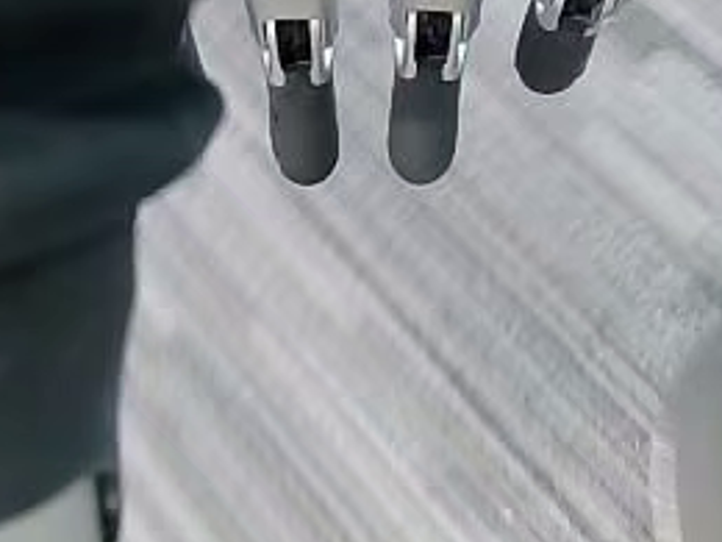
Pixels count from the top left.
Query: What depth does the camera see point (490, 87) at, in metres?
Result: 0.618 metres
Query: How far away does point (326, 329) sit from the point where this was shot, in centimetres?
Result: 69.1 centimetres
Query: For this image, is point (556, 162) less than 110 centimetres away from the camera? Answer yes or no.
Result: yes
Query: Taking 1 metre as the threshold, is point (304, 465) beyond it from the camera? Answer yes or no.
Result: no
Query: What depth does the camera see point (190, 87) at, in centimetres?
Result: 6.2 centimetres
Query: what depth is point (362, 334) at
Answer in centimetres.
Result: 67.6 centimetres
